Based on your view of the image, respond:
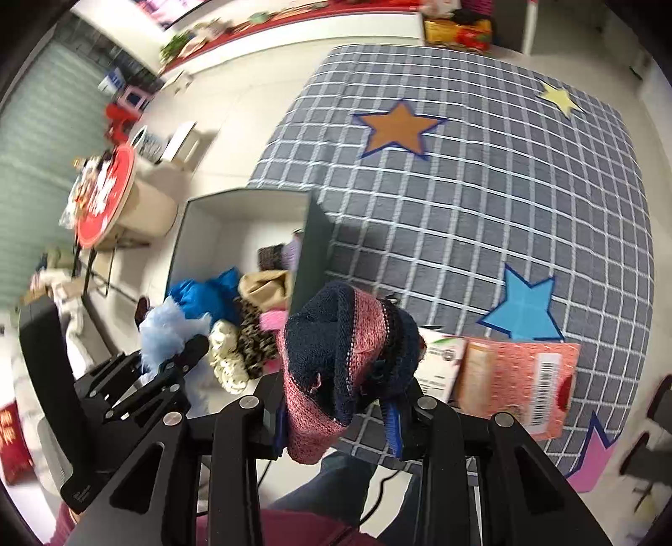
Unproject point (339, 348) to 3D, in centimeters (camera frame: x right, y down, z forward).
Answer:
(0.0, 1.8, 7.3)

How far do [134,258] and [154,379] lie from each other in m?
1.760

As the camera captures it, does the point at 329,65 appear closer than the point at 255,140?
Yes

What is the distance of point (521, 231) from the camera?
0.280 metres

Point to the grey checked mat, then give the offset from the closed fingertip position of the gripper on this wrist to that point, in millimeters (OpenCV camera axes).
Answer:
(483,201), offset (197, -152, 171)

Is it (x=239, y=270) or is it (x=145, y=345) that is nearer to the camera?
(x=145, y=345)

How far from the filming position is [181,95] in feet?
5.472

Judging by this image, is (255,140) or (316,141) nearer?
(316,141)

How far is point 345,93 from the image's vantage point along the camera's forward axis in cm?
38.8

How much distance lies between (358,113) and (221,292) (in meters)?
0.369

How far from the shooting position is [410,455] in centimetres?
6.5

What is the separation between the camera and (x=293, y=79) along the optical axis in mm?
1185

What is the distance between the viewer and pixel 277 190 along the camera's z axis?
0.929 feet

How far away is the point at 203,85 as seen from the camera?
60.93 inches

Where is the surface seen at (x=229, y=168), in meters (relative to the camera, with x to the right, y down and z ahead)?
(-0.578, -0.627, 1.183)

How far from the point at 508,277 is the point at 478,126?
0.249m

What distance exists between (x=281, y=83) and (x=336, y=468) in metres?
1.840

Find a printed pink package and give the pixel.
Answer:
(517,378)

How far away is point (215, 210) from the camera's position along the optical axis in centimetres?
35.3
